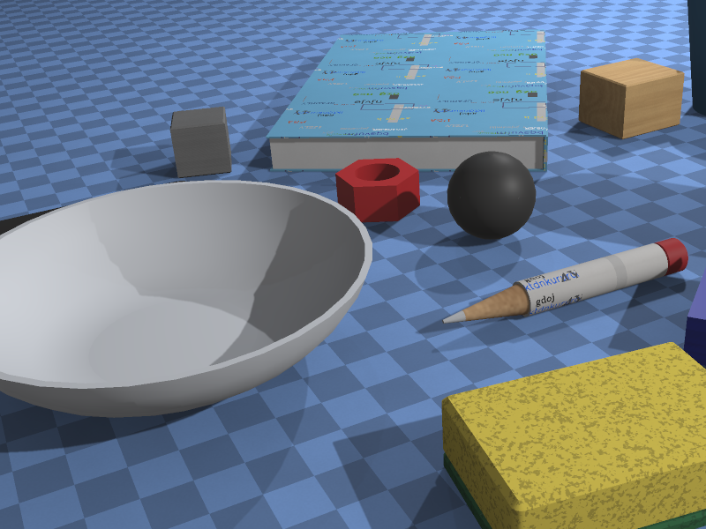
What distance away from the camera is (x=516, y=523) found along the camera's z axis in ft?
0.83

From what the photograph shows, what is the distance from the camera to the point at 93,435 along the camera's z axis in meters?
0.34

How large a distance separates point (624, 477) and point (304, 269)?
0.617 ft

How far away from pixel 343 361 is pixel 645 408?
127mm

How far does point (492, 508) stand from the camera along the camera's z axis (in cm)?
26.6

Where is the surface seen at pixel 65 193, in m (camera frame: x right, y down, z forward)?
(-0.171, -0.042, 0.549)

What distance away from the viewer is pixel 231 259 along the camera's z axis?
1.409 feet

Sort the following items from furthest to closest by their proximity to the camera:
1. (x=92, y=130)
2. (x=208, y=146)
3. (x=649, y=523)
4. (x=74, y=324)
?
(x=92, y=130)
(x=208, y=146)
(x=74, y=324)
(x=649, y=523)

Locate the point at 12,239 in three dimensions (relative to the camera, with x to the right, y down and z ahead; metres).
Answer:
(-0.149, -0.011, 0.404)

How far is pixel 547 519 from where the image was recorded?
9.99 inches

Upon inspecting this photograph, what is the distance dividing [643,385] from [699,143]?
0.986 ft

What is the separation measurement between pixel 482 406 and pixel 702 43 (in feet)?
1.23

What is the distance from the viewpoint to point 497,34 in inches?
28.26

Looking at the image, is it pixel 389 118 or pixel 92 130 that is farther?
pixel 92 130

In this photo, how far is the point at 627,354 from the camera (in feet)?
1.01

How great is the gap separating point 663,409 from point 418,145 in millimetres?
283

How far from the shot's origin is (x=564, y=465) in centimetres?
26.2

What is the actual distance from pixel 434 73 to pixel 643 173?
0.18 metres

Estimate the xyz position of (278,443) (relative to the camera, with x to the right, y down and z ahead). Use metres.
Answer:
(-0.026, 0.063, 0.325)

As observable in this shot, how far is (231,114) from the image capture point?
661 millimetres

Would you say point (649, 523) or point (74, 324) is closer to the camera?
point (649, 523)

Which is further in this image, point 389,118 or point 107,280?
point 389,118

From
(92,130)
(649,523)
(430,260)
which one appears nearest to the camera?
(649,523)
